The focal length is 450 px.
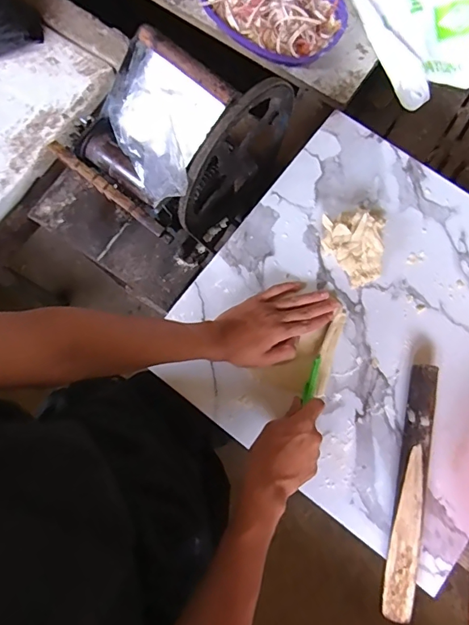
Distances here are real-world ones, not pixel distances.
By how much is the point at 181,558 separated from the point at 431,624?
4.142ft

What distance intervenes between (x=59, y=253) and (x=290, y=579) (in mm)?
1278

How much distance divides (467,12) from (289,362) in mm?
816

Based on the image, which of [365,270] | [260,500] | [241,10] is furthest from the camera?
[241,10]

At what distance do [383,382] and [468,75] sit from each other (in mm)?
707

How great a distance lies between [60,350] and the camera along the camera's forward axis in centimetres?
37.9

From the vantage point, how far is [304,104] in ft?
3.181

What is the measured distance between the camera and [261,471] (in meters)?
0.501

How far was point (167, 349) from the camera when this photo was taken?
0.493 metres

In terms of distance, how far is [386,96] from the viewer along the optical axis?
1.074 meters

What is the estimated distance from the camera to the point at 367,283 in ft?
2.082

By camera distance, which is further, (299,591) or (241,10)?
(299,591)

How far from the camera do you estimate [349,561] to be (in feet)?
4.567

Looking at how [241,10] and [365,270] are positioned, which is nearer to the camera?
[365,270]

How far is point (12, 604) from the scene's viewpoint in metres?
0.250

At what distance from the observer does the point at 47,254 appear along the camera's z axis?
4.931 feet

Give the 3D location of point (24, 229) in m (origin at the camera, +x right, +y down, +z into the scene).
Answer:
(-0.471, -0.188, 1.023)

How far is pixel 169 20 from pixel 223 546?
133.2cm

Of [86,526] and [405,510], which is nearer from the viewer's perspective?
[86,526]

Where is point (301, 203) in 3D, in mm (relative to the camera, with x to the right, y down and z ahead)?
(102, -164, 667)

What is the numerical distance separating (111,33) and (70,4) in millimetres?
126

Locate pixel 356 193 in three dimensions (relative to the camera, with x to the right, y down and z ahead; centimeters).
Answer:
(18.4, -18.0, 66.6)

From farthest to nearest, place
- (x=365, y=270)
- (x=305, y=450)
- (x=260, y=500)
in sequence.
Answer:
1. (x=365, y=270)
2. (x=305, y=450)
3. (x=260, y=500)
